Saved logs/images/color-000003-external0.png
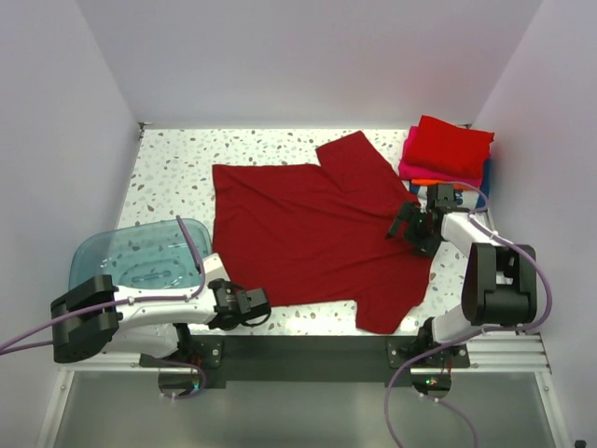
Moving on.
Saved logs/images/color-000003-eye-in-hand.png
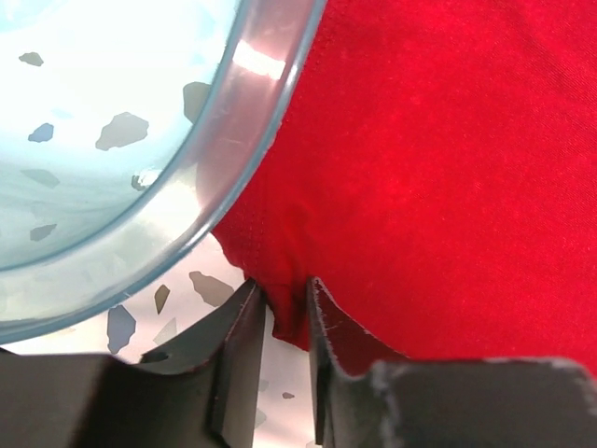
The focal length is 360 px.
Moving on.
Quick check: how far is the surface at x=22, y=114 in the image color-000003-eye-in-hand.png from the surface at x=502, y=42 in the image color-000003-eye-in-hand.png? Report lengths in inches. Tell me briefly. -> Around 7.4 inches.
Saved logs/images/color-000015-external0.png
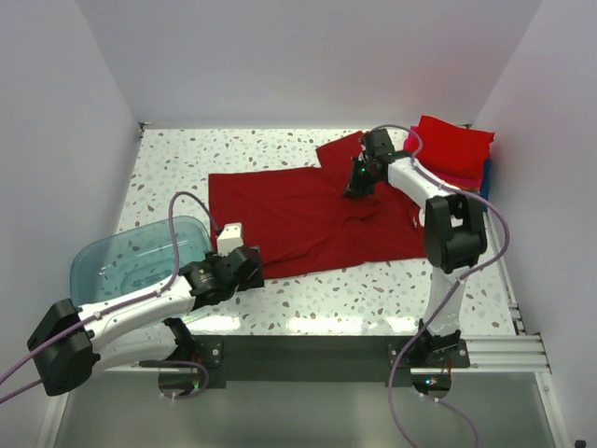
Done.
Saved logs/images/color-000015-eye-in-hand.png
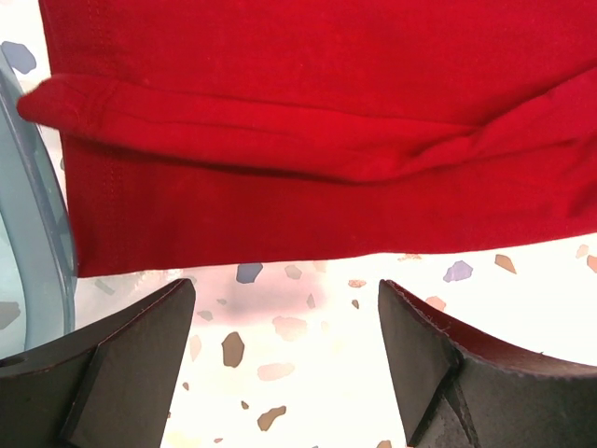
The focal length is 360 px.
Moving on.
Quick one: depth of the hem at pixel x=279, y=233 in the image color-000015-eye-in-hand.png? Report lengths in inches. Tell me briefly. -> Somewhere near 7.6 inches.
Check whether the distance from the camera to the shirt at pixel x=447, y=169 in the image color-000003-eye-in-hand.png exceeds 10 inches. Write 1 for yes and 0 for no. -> 0
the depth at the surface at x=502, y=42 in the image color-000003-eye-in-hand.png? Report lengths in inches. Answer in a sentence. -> The surface at x=502, y=42 in the image color-000003-eye-in-hand.png sits about 5.5 inches away.
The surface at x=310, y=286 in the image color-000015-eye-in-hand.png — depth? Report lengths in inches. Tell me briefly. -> Depth: 7.9 inches.
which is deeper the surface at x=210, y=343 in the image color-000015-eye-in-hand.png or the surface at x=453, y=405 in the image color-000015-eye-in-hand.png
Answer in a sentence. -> I'd go with the surface at x=210, y=343 in the image color-000015-eye-in-hand.png.
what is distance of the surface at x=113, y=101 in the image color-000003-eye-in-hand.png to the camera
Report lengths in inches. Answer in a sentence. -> It's about 5.6 inches away.
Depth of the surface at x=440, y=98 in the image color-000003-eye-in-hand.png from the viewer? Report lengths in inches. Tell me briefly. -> 5.6 inches from the camera.
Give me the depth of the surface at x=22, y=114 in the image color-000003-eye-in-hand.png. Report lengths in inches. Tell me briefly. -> Approximately 5.6 inches.
